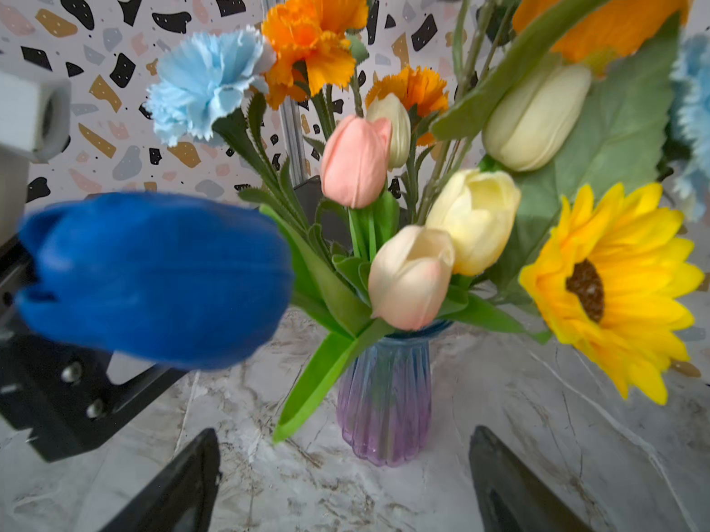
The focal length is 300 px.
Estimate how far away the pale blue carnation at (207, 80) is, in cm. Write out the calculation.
Real size ≈ 6.1 cm
Edge pixels: (158, 136), (255, 29)
Apparent size = √((255 - 158)² + (136 - 29)²) = 144 px
Distance from the camera = focal length × real size / apparent size = 300 × 6.1 / 144 = 12.7 cm
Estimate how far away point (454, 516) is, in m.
0.30
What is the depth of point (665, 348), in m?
0.11
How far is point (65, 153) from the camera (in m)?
0.48
